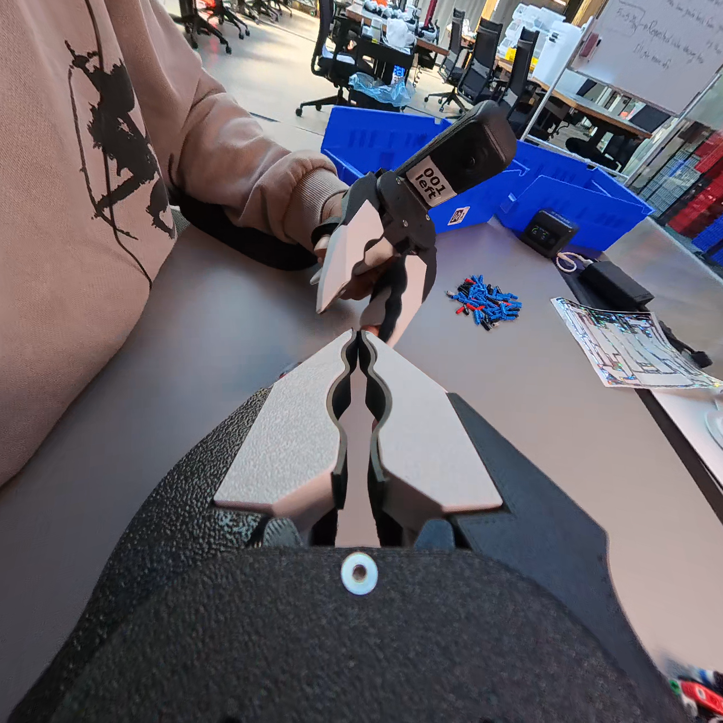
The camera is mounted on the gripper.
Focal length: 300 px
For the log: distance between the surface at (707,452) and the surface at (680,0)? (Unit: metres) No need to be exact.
3.1
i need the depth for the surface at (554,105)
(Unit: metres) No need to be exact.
2.7
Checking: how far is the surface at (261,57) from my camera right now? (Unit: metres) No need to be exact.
3.7
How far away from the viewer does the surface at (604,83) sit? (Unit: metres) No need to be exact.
2.1
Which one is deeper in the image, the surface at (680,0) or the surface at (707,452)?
surface at (680,0)
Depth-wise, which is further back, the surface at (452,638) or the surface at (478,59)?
surface at (478,59)
